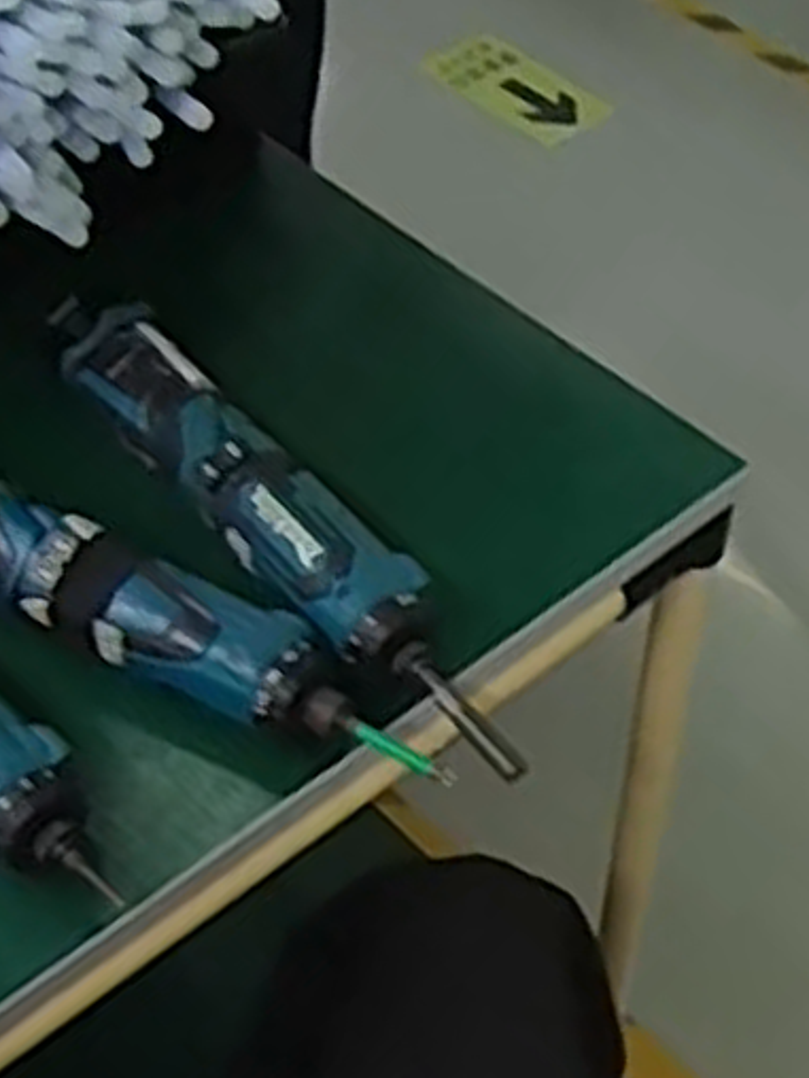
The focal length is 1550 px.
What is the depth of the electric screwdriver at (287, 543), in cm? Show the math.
Opposite edges: (51, 322), (527, 767)
True size parallel to the image plane ≈ 26.8 cm
Apparent size = √((527 - 51)² + (767 - 322)²) = 652 px
Distance from the camera = focal length × true size / apparent size = 1550 × 26.8 / 652 = 63.7 cm
